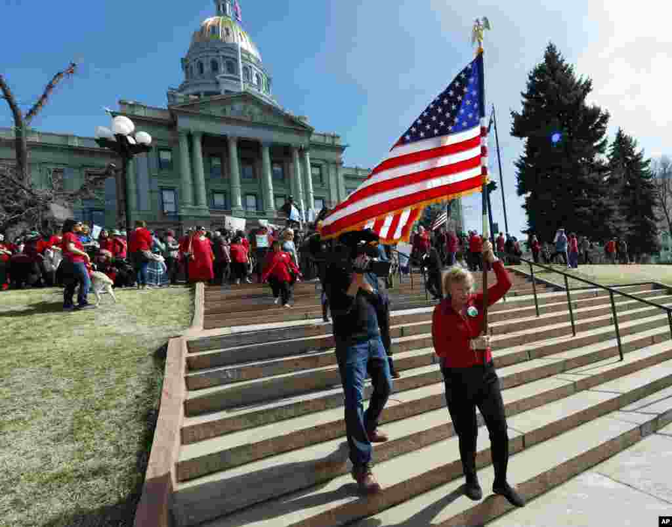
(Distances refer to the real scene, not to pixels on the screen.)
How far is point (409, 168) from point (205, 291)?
6.89 m

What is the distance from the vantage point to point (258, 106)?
44.4m

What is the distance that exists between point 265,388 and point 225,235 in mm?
11168

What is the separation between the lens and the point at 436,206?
1854 inches

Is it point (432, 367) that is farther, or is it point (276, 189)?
point (276, 189)

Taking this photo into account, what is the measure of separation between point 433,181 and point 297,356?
292 cm

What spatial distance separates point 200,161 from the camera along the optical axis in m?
40.9

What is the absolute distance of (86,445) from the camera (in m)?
3.45

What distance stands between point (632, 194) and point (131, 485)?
45652 mm

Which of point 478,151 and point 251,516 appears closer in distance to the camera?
point 251,516

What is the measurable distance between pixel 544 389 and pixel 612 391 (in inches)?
40.6

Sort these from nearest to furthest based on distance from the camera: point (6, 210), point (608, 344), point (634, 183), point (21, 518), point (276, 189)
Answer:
point (21, 518), point (608, 344), point (6, 210), point (634, 183), point (276, 189)

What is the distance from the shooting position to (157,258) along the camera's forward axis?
10.7 meters

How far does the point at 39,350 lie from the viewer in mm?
5438

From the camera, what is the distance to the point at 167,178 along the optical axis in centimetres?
4134

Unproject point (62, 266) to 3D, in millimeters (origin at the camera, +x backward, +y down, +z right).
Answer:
(-7379, 51, -5316)

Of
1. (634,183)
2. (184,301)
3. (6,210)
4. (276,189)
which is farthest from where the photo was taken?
(276,189)

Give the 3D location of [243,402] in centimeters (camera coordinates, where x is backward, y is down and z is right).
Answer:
(-419, 153, -102)

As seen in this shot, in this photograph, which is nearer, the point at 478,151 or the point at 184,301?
the point at 478,151

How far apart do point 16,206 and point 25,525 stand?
16.2m

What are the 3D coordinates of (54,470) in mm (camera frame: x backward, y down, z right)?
(-3158, 1717, -2341)

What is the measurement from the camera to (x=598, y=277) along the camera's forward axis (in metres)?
15.4

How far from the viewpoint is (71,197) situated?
1647 centimetres
